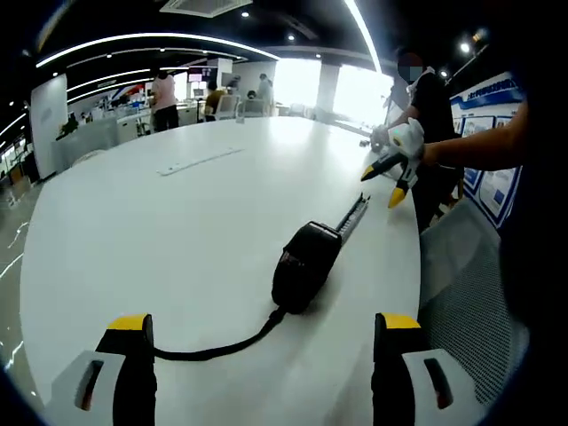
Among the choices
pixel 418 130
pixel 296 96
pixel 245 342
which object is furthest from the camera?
pixel 296 96

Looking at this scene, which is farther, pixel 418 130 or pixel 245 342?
pixel 418 130

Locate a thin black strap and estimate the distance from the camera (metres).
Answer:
[222, 350], 0.143 metres

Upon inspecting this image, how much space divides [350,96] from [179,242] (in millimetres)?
5387

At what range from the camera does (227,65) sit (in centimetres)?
467.5

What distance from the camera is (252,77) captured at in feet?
15.940

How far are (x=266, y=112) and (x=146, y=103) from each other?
3166mm

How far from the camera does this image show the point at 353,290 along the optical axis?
0.220m

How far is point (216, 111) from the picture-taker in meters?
2.624

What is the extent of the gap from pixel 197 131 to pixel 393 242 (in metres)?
0.937

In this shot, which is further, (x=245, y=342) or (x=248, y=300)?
(x=248, y=300)

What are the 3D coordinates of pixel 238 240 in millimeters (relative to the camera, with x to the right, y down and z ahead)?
(-52, 23, 266)

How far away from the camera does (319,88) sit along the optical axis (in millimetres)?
4150

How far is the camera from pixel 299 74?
4198mm

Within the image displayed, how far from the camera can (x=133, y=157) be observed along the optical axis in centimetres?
50.5

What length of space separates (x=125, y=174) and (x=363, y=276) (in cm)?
60.9

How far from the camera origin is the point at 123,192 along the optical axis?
329mm

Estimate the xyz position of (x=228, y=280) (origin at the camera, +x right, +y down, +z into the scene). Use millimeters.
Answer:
(-55, 66, 212)
